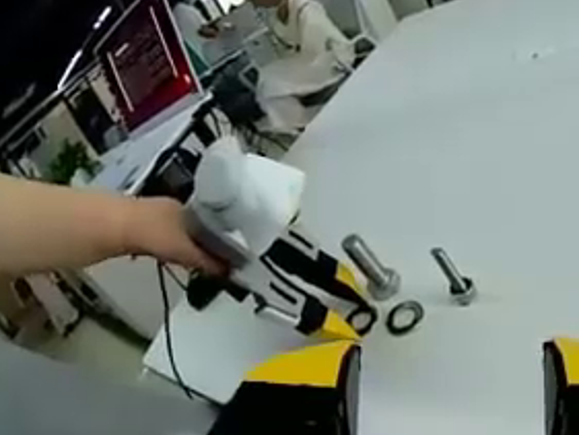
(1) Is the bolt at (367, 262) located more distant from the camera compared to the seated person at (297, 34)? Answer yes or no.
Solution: No
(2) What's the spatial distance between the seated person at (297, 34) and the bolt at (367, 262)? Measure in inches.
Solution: 90.2 in
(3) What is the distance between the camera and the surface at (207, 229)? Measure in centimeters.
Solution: 30.8 cm
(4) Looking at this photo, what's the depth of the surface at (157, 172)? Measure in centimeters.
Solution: 69.9 cm
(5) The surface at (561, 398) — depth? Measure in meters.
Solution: 0.076 m
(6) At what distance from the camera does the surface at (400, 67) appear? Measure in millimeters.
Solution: 876 mm
